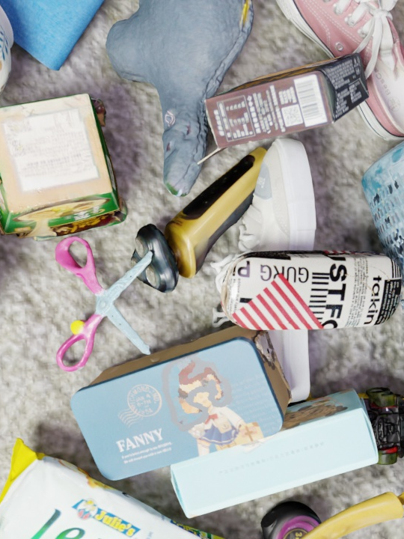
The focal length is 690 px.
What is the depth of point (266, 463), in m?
0.58
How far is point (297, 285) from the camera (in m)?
0.53
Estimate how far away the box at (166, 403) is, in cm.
57.8
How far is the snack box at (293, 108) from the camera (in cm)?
58.1
